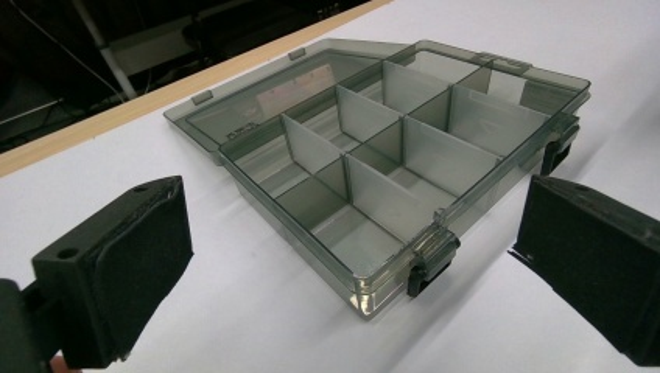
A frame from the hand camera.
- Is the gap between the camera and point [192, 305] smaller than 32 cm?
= Yes.
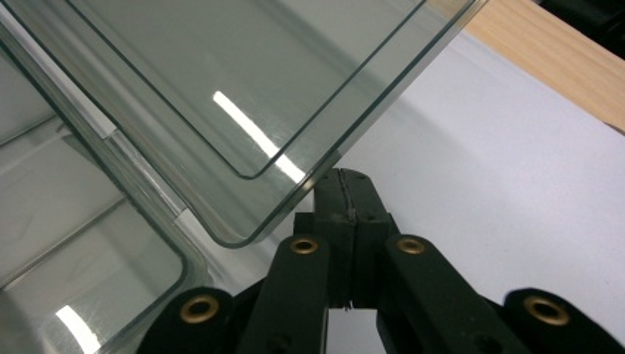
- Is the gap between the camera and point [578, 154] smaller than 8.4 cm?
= No.
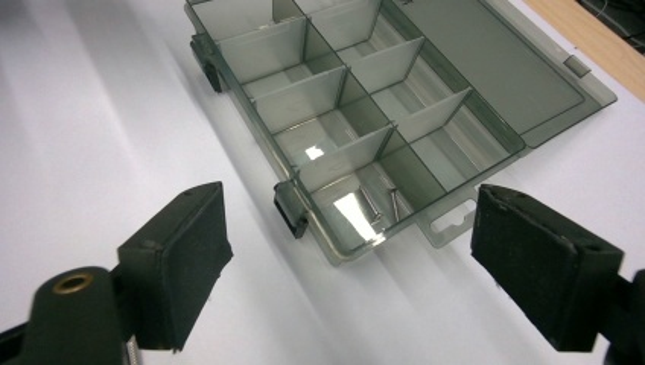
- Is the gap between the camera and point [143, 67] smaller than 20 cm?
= No.
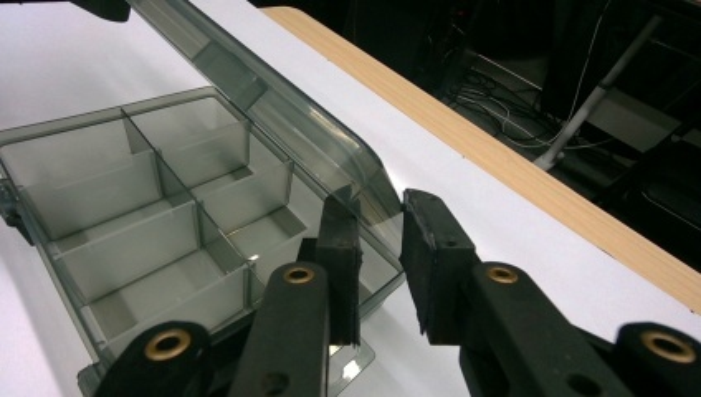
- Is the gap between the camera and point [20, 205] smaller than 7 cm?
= No.
